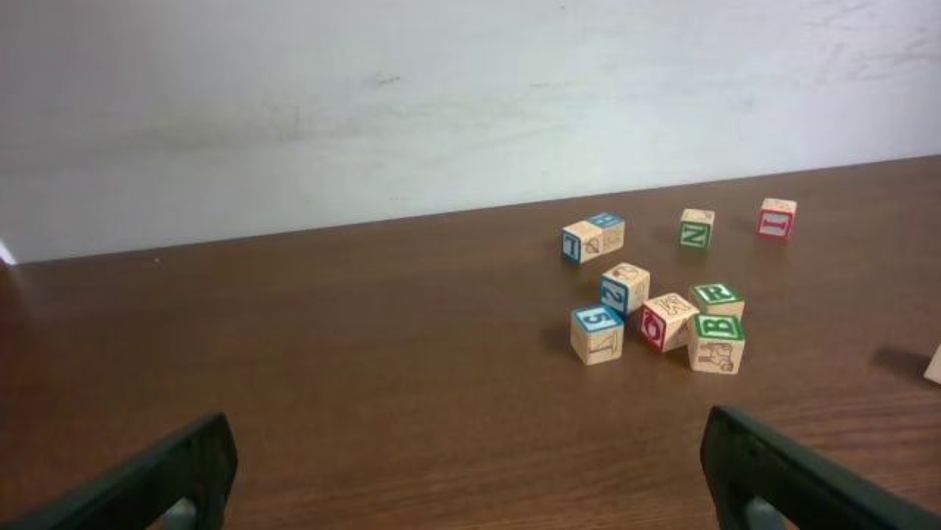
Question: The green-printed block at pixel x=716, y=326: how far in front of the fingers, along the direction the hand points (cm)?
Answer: 21.6

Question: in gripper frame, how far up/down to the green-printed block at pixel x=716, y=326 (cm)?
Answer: down: 11.6

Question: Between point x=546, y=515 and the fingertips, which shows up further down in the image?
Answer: point x=546, y=515

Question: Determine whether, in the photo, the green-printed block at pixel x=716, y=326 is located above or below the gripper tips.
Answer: above

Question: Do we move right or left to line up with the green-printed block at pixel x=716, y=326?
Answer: right

